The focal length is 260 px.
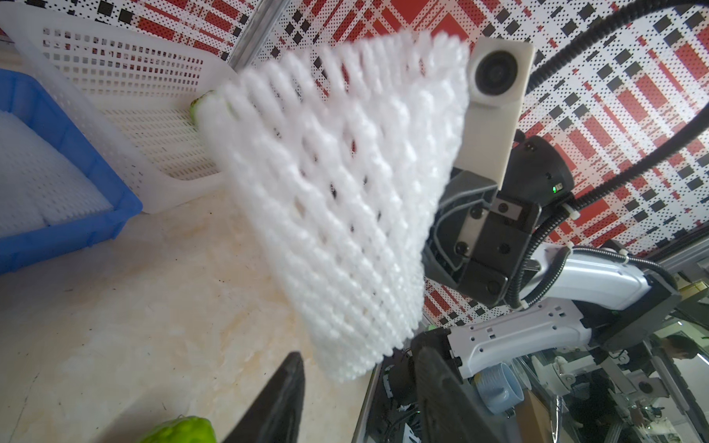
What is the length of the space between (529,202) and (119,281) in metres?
0.41

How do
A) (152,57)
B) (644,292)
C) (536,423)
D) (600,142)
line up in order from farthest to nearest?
(536,423), (600,142), (152,57), (644,292)

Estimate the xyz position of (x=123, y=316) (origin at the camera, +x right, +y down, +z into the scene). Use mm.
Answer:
(-246, 94, 288)

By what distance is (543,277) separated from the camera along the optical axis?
0.28 m

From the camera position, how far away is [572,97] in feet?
1.79

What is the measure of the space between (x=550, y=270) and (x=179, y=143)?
1.944ft

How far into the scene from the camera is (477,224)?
156mm

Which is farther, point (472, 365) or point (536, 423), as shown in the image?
point (536, 423)

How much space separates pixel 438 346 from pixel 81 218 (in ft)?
1.60

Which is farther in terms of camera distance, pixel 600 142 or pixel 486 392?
pixel 486 392

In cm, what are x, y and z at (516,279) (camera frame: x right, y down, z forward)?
(10.3, 3.4, 16.5)

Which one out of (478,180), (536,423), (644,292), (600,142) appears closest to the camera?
(478,180)

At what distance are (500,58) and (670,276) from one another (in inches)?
15.00

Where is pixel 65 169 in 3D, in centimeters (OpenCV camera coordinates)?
(-31.6, -5.4, 29.4)

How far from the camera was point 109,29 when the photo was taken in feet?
1.23

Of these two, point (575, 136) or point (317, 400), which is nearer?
point (317, 400)

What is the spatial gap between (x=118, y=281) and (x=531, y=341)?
0.55 meters

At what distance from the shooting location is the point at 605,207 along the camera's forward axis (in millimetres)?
586

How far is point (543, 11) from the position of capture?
1.708 feet

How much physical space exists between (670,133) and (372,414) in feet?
2.54

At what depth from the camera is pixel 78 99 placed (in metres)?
0.28

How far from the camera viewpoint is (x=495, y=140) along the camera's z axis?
16.4 centimetres

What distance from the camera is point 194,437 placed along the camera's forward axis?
0.718ft
